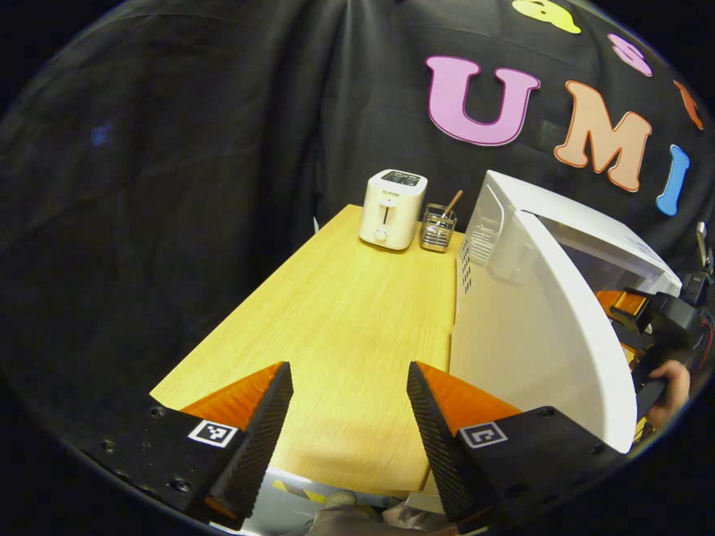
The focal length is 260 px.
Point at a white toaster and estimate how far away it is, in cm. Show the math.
Location: (394, 196)
Opposite edges: (364, 201), (418, 215)
Span in pixels = sqrt((418 - 364)^2 + (215 - 201)^2) = 56 px
True span ≈ 12.4 cm
Depth = focal length * true span / span in pixels = 260 * 12.4 / 56 = 57.6 cm
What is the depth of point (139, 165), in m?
0.281
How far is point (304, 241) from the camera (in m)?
0.918
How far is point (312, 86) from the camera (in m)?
0.601
